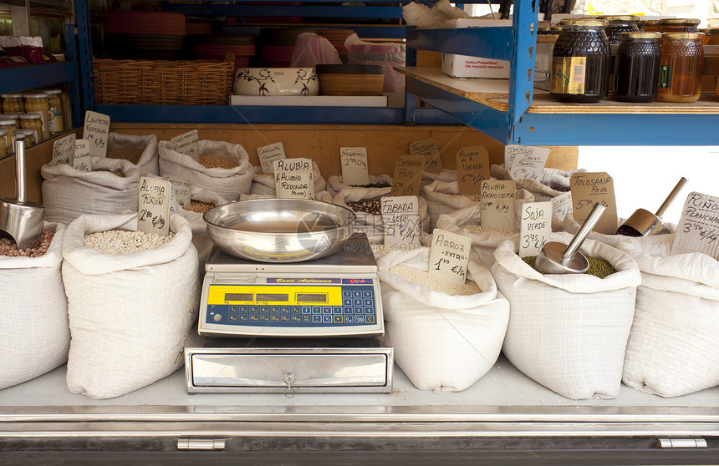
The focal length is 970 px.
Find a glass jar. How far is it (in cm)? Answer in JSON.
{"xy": [580, 62], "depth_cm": 186.6}
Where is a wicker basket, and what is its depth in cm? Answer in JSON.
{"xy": [163, 82], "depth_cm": 318.6}
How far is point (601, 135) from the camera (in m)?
1.895
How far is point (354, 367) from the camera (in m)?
1.899
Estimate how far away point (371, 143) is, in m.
3.221
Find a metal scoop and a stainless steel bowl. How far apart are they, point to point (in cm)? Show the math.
Metal scoop: pixel (648, 218), depth ≈ 232.7 cm
Stainless steel bowl: pixel (279, 229), depth ≈ 215.1 cm
Gap in the image plane ≈ 87.2 cm
Depth gap = 232.7 − 215.1 = 17.6 cm
Total distance = √(gap in the image plane² + depth gap²) = √(87.2² + 17.6²) = 89.0 cm
